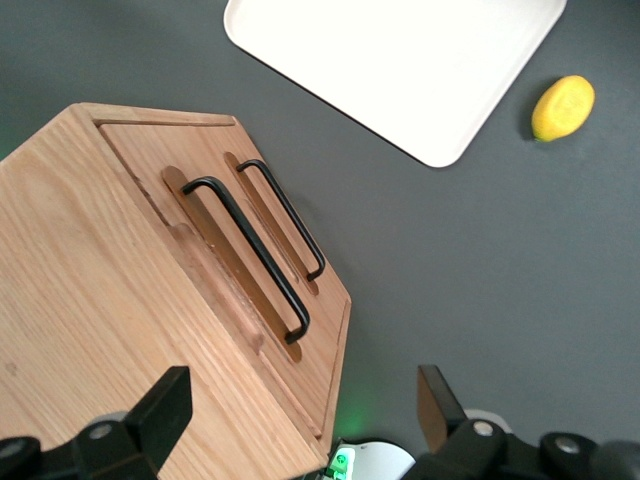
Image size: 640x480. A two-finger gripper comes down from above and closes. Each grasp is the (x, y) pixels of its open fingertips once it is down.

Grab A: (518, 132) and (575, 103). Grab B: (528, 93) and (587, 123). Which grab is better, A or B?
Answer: B

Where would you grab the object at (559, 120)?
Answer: [[534, 85], [577, 132]]

